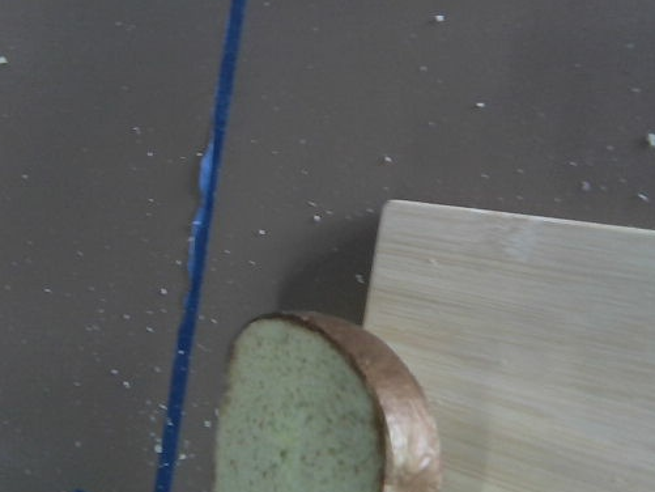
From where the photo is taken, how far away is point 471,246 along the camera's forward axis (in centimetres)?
22.0

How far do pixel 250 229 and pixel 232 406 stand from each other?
10.3 cm

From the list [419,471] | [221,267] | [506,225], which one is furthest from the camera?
[221,267]

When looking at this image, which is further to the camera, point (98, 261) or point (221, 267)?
point (98, 261)

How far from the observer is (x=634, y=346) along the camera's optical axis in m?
0.191

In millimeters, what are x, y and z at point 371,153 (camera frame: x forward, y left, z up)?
(263, -19, 40)

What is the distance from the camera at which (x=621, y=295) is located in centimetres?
19.5

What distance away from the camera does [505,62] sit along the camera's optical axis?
23.9 centimetres

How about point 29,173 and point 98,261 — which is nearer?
point 98,261

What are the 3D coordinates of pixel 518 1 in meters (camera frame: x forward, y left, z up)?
(0.239, -0.077, 0.098)

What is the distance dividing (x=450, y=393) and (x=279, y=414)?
2.58 inches

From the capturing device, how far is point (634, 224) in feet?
0.690

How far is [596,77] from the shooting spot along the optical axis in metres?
0.222

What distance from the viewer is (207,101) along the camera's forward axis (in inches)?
12.25

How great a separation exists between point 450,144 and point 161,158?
0.519 feet

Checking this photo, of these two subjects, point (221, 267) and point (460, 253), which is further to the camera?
point (221, 267)

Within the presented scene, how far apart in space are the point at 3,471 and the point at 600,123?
0.361 metres

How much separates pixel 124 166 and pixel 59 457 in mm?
162

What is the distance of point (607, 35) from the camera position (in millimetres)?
222

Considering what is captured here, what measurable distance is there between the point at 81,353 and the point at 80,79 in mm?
161

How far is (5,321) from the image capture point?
368mm

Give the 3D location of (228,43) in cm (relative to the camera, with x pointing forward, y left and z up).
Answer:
(30.9, 5.1, 10.4)

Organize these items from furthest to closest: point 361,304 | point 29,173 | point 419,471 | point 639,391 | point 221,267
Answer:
1. point 29,173
2. point 221,267
3. point 361,304
4. point 639,391
5. point 419,471
